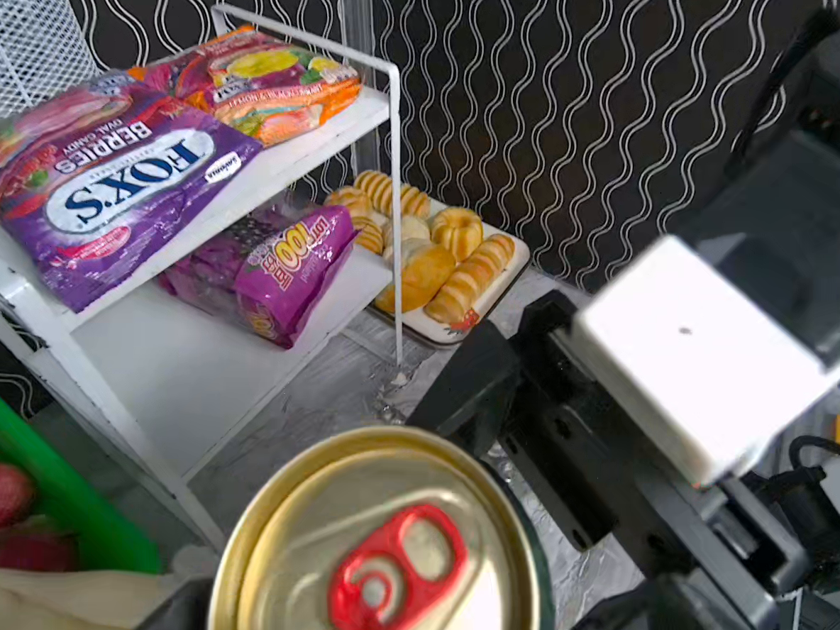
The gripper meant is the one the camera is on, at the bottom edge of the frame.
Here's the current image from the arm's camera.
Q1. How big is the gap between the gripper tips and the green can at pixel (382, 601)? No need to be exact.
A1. I'd put it at 2 centimetres.

